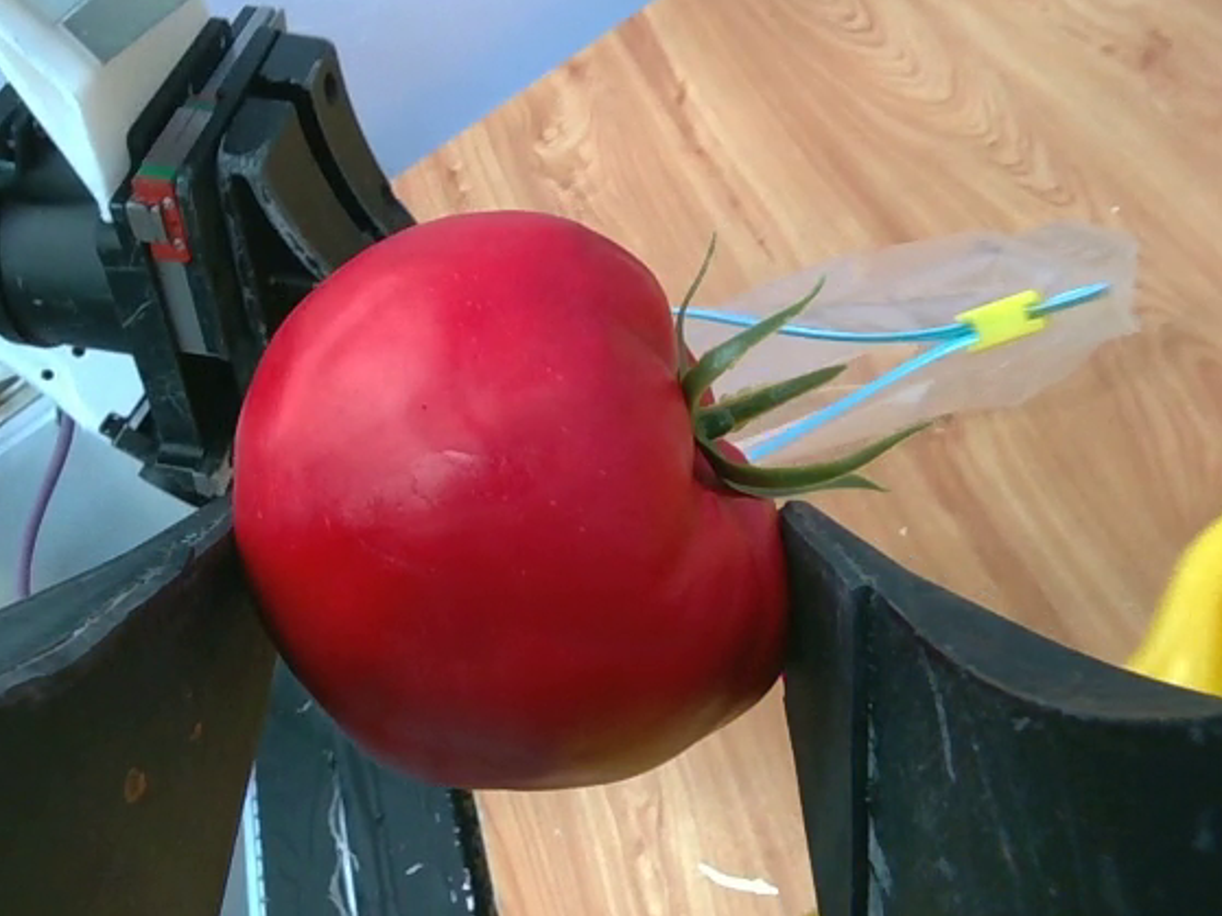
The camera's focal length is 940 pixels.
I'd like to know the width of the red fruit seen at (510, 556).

2.3 inches.

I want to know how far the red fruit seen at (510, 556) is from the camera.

4.0 inches.

